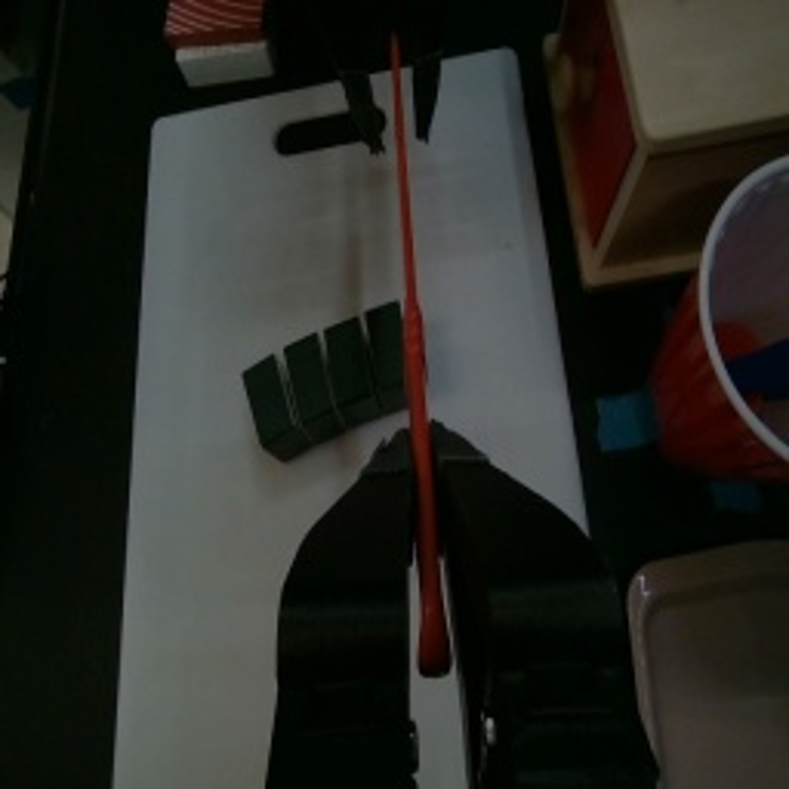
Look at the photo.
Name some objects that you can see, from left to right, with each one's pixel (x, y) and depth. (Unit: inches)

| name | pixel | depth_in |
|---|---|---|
| red and white block | [214, 41] | 14.0 |
| white cutting board | [251, 251] | 13.1 |
| dark green block | [278, 429] | 10.1 |
| dark green block | [312, 402] | 10.2 |
| dark green block | [349, 371] | 10.3 |
| dark green block | [386, 322] | 10.5 |
| blue object | [627, 420] | 11.0 |
| wooden box | [661, 109] | 8.0 |
| beige plastic tray | [710, 636] | 9.8 |
| red and white cup | [738, 300] | 9.7 |
| blue object | [741, 497] | 10.4 |
| blue object | [765, 371] | 8.6 |

